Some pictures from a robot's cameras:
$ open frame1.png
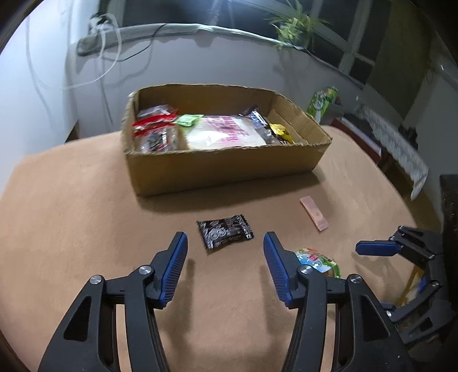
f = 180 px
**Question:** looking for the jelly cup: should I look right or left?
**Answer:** Right.

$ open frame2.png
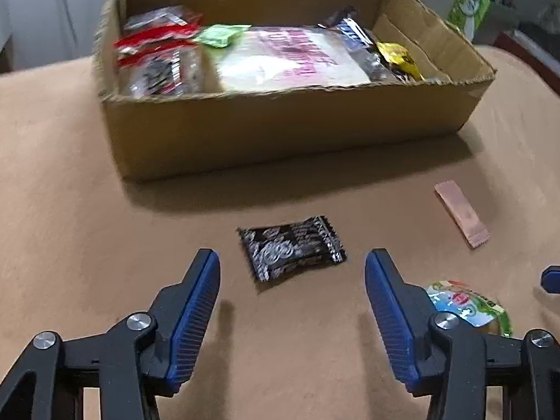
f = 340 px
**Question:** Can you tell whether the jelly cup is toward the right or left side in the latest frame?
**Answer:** Right.

